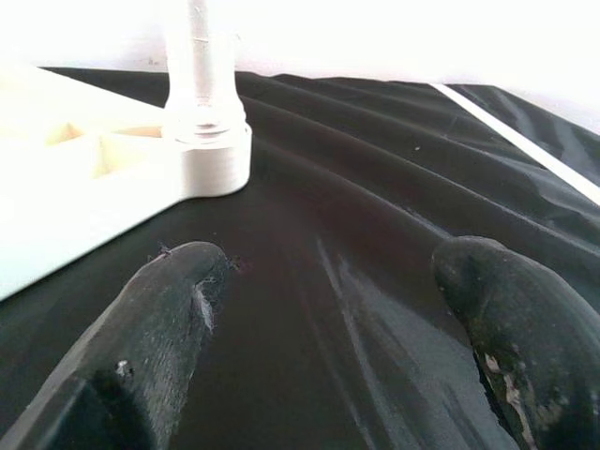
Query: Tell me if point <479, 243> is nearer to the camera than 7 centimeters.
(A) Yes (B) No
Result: B
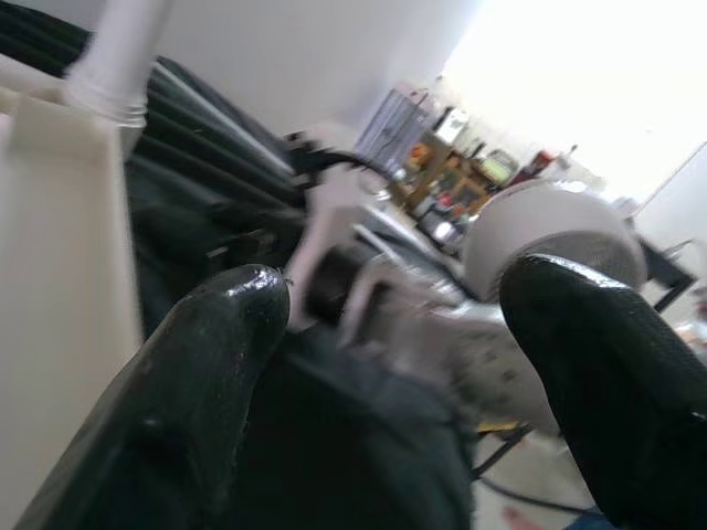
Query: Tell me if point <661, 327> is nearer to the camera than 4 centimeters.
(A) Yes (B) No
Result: B
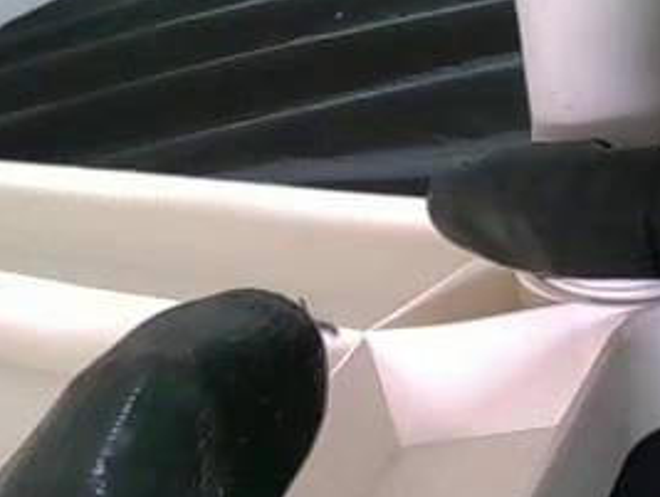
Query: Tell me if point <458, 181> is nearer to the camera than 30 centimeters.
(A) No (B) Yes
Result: B
